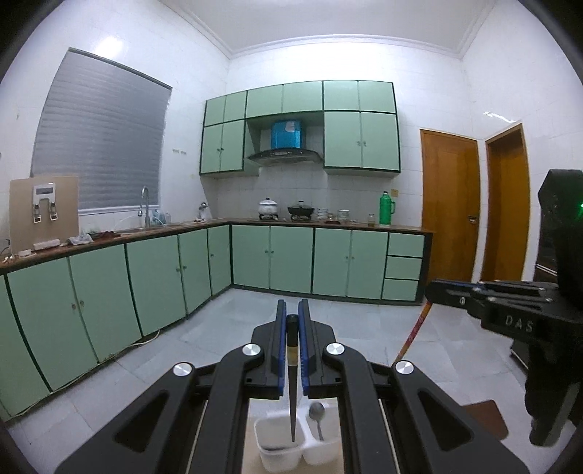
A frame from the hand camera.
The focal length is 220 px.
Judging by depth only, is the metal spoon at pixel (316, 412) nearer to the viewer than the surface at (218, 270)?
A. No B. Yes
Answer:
B.
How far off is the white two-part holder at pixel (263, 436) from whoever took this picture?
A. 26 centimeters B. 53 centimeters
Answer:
A.
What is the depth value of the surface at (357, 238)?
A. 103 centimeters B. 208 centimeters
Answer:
B.
